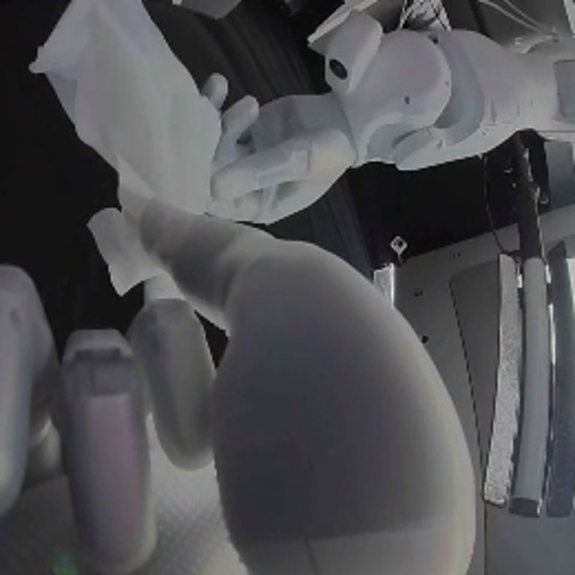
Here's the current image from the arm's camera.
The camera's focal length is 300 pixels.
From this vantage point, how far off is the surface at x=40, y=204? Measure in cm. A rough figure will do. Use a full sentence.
The z-distance from the camera to the surface at x=40, y=204 is 43 cm.
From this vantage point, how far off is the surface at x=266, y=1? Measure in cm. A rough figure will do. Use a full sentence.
The z-distance from the camera to the surface at x=266, y=1 is 204 cm.
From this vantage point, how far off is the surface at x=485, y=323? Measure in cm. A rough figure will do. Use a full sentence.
The z-distance from the camera to the surface at x=485, y=323 is 190 cm.
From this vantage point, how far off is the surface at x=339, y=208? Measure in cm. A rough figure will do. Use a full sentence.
The z-distance from the camera to the surface at x=339, y=208 is 232 cm.
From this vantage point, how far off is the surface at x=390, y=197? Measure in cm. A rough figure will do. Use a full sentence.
The z-distance from the camera to the surface at x=390, y=197 is 282 cm.
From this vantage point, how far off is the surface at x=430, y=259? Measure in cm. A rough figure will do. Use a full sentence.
The z-distance from the camera to the surface at x=430, y=259 is 282 cm.
